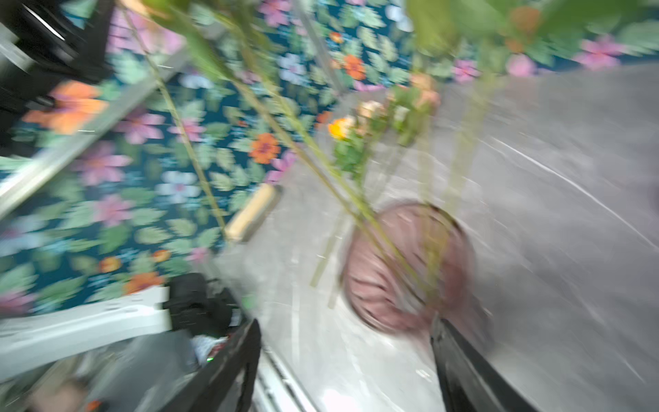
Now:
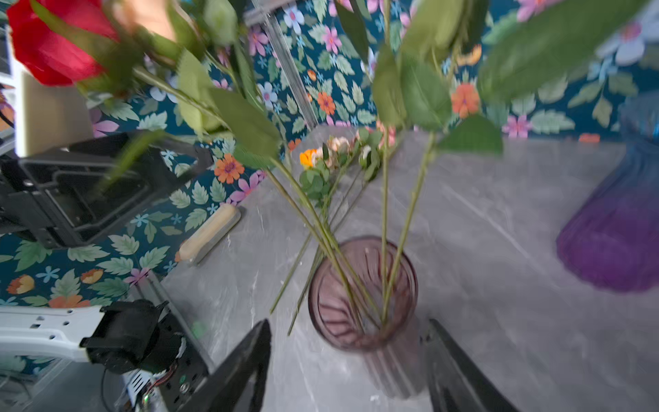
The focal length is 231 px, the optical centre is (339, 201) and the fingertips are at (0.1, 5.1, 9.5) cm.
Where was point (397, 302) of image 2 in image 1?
[445, 276]
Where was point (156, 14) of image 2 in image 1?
out of view
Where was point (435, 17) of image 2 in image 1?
out of view
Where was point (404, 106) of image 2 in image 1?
[449, 17]
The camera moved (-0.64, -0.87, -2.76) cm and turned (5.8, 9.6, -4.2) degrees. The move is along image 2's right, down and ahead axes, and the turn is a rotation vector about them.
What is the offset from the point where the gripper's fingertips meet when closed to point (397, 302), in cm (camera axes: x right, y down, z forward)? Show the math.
Match in image 1: (445, 276)
Lens distortion: small
With the camera's turn undone = (445, 276) rotated by (-5.8, -9.6, 4.2) degrees = (398, 304)
Parallax in y = 304 - 302 = 2 px, too small to triangulate
Depth by eye ~ 19.4 cm
Right of the camera ~ 4.9 cm
Down from the camera ~ 7.9 cm
From the fingertips = (right, down, depth) - fingertips = (4.9, 7.9, 19.4) - (0.1, 5.1, 9.5) = (4.8, 2.8, 9.9) cm
Between the fingers? no
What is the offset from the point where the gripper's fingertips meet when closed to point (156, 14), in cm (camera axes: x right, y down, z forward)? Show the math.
Match in image 1: out of view, so can't triangulate
Depth by eye ~ 14.3 cm
Right of the camera ~ -11.4 cm
Down from the camera ~ -10.8 cm
From the fingertips = (right, down, depth) - fingertips = (-11.4, -10.8, 14.3) - (0.1, 5.1, 9.5) = (-11.5, -15.9, 4.8) cm
Between the fingers? no
